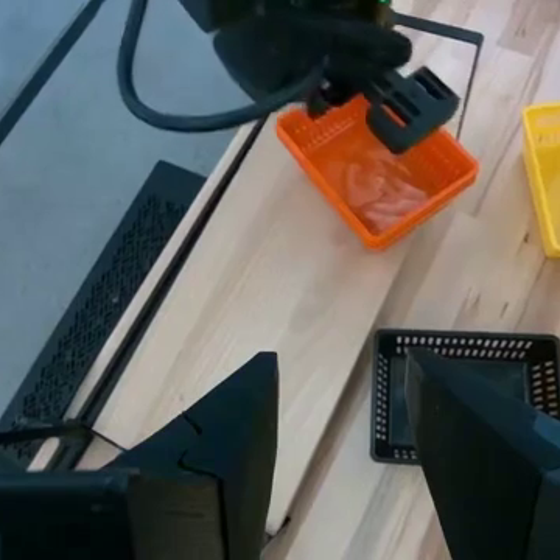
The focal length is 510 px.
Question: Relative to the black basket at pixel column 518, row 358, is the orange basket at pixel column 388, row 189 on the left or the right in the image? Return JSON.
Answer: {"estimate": "left"}

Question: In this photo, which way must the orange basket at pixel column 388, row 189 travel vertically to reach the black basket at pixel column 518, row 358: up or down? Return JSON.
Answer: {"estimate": "down"}

